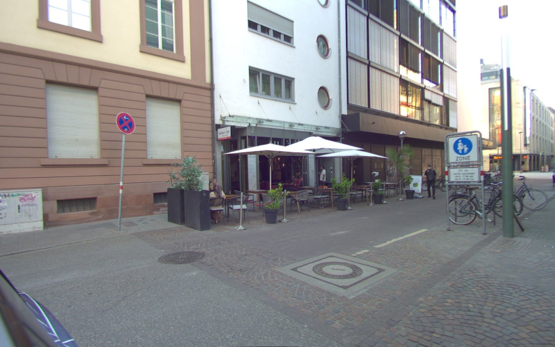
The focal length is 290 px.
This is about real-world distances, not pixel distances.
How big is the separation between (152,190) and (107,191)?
4.50ft

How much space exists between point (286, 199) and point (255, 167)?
4759mm

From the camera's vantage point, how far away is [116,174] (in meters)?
9.31

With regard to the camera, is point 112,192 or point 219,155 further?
point 219,155

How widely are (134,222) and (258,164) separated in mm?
5992

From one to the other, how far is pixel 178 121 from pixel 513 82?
9.79 meters

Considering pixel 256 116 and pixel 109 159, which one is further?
pixel 256 116

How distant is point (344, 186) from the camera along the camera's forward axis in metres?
10.6

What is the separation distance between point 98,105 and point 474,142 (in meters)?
10.4

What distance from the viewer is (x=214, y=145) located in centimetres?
1162

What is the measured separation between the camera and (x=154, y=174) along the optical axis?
10105 millimetres

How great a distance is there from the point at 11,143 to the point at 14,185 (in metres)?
1.09

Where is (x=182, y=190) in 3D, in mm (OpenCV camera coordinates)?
(-2581, 495, 8219)

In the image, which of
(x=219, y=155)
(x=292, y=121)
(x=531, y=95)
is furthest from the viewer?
(x=531, y=95)

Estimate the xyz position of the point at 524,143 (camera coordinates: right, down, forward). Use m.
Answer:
(48.40, -5.46, 55.55)

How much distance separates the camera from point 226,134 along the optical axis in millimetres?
11103

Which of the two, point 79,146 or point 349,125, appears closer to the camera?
point 79,146

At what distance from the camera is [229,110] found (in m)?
12.2

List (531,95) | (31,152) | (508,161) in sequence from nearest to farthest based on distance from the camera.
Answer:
(508,161), (31,152), (531,95)

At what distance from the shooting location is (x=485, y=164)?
6056 millimetres

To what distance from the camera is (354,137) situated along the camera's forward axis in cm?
1813

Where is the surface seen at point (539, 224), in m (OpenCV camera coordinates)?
(6.25, 1.18, 6.76)

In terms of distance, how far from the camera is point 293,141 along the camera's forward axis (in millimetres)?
14849
